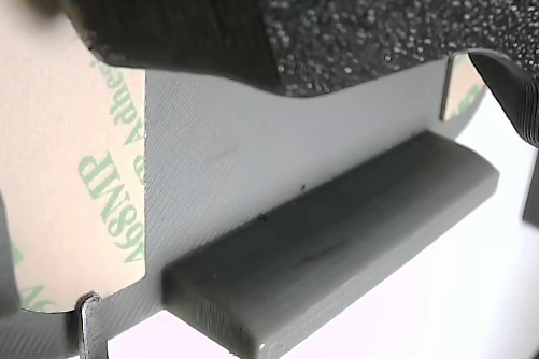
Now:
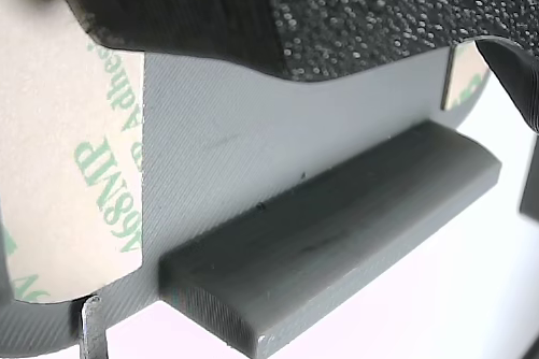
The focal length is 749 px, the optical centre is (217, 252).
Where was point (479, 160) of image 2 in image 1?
[477, 170]
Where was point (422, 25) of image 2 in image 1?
[411, 39]
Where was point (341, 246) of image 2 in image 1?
[340, 256]
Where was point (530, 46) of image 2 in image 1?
[519, 58]
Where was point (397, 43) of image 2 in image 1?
[387, 58]
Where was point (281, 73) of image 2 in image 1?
[275, 89]
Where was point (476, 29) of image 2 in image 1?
[464, 42]
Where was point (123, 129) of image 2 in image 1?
[125, 143]
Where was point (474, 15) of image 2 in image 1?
[463, 29]
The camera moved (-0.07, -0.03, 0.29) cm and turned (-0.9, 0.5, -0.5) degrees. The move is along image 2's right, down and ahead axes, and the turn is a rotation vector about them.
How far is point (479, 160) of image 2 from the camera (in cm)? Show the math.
Same point in image 1: (477, 170)
Lens distortion: too large to triangulate
Depth by eye ≈ 15.7 cm
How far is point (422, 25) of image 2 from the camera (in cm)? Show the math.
Same point in image 1: (411, 39)
Lens distortion: too large to triangulate
Depth by eye ≈ 6.4 cm
